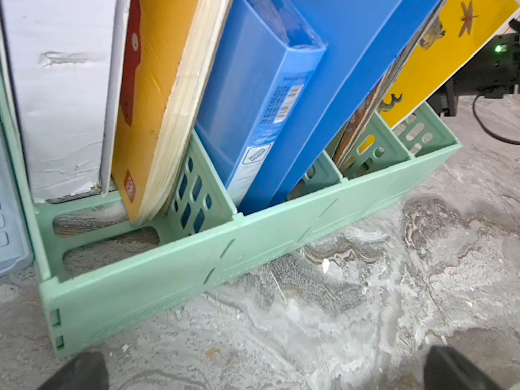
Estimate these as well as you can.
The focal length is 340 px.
gripper advance to level with the file organizer at pixel (215, 244) ... 6.9 cm
lateral correction for the file organizer at pixel (215, 244) ... left
